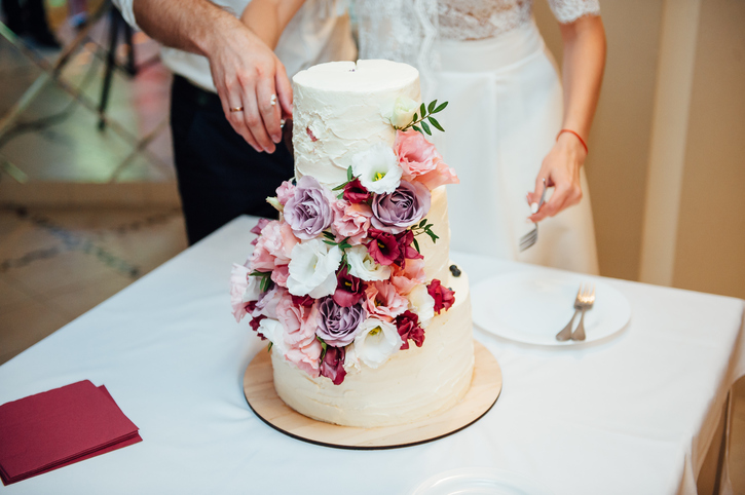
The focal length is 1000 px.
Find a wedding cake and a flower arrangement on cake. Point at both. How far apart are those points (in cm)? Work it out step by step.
Wedding cake: at (361, 255), depth: about 118.2 cm
Flower arrangement on cake: at (349, 256), depth: about 118.0 cm
Difference in the image plane: about 1.3 cm
Depth difference = 118.2 - 118.0 = 0.2 cm
Total distance = sqrt(difference in the image plane^2 + depth difference^2) = sqrt(1.3^2 + 0.2^2) = 1.3 cm
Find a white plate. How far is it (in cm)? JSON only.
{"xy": [546, 306], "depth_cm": 152.8}
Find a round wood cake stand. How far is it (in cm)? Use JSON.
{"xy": [373, 435], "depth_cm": 126.9}
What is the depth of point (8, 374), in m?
1.40
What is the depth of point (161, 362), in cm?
142.5
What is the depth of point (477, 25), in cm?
187.4
